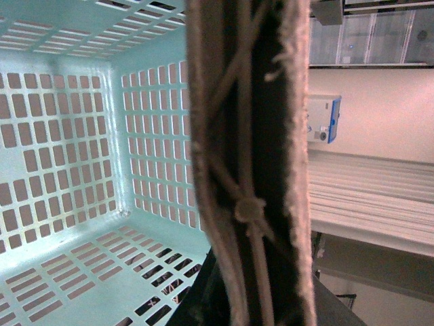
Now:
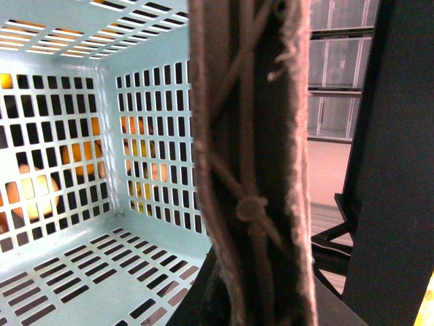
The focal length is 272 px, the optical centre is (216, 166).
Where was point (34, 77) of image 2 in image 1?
[41, 76]
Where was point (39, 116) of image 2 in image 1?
[46, 115]
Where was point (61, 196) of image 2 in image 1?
[68, 194]
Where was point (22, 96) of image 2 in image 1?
[29, 95]
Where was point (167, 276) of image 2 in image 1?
[171, 274]
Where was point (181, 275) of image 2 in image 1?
[186, 273]
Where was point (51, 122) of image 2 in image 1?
[58, 121]
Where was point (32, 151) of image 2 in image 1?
[40, 150]
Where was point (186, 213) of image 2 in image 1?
[190, 211]
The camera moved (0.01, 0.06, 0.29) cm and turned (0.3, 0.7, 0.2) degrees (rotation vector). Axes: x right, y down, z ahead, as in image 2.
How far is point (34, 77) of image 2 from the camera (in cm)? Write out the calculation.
Match in image 1: (41, 76)
Lens distortion: small
Without the rotation = (41, 76) rotated by (-0.3, -0.7, -0.2) degrees = (36, 77)
Shift in x = 36 − 34 = 2 px, too small to triangulate
Depth by eye ≈ 26.2 cm
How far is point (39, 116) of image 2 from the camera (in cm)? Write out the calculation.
Match in image 1: (46, 115)
Lens distortion: small
Without the rotation = (46, 115) rotated by (-0.3, -0.7, -0.2) degrees = (41, 117)
Shift in x = 41 − 39 = 2 px, too small to triangulate
Depth by eye ≈ 27.4 cm
